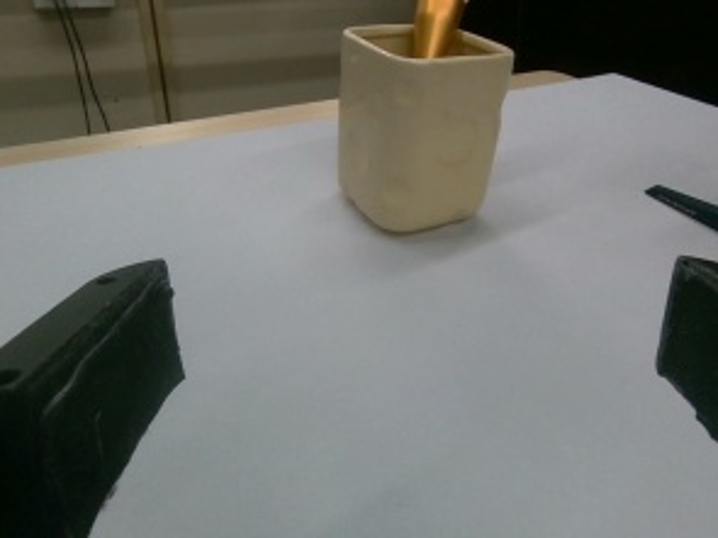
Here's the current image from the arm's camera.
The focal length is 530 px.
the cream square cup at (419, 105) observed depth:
11 in
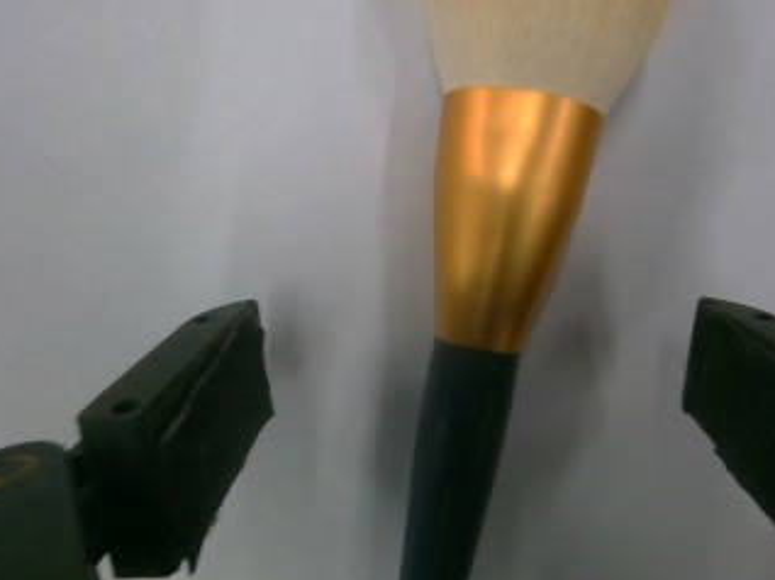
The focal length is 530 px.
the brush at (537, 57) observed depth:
3 in
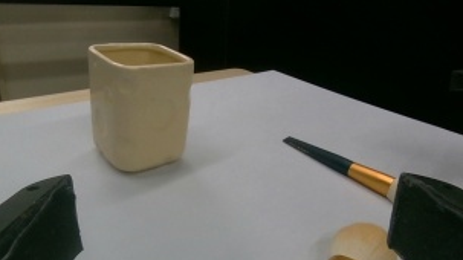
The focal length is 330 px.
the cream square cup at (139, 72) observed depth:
11 in
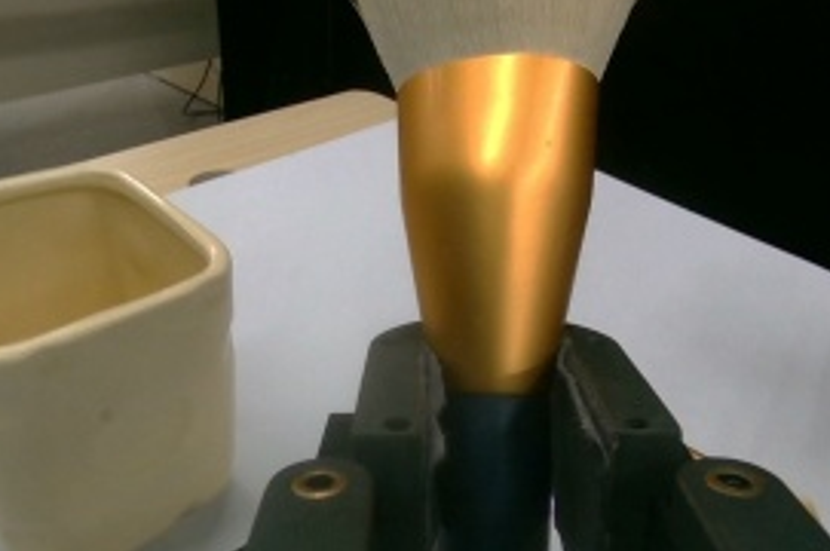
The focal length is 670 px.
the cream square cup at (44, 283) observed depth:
9 in
